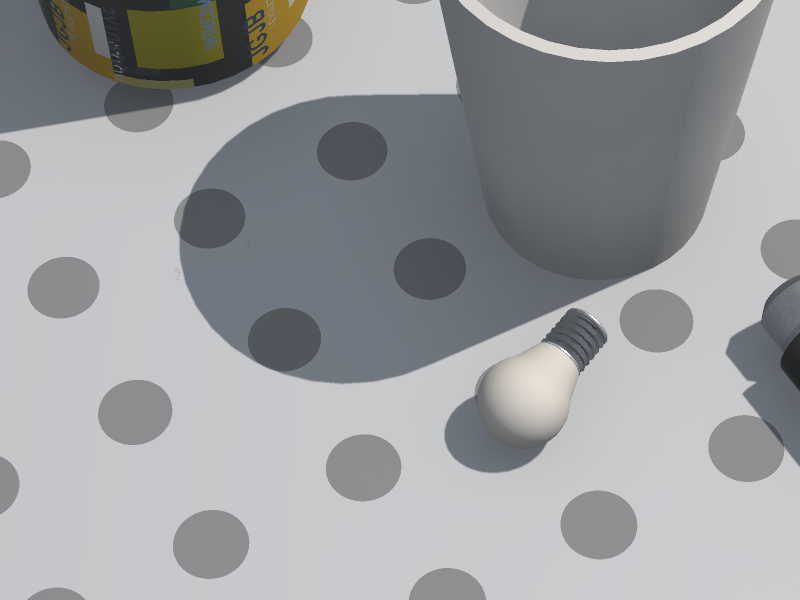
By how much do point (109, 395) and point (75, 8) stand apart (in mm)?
96

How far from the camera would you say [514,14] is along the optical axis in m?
0.657

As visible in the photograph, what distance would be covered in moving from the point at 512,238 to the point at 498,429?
0.056 meters

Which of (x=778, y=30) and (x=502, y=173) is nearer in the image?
(x=502, y=173)

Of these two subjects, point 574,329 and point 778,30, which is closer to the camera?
point 574,329

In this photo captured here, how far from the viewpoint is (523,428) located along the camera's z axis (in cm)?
62.9

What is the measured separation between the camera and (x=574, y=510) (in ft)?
2.084

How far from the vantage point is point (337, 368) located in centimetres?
65.6

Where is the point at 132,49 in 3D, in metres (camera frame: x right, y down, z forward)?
(-0.065, -0.061, 0.679)

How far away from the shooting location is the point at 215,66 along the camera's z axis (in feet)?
2.256

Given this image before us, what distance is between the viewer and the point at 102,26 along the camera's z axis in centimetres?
67.5

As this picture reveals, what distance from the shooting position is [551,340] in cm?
64.1

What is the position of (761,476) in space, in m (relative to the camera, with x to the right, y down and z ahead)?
(0.082, 0.040, 0.638)

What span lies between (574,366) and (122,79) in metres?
0.140

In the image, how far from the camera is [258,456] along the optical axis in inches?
25.40

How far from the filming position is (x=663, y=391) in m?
0.650

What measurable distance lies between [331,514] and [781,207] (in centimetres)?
13.5

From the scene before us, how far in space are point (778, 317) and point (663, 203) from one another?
0.122 ft

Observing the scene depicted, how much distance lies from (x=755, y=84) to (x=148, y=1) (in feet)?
0.500

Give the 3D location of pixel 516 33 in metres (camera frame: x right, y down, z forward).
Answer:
(0.024, -0.055, 0.576)
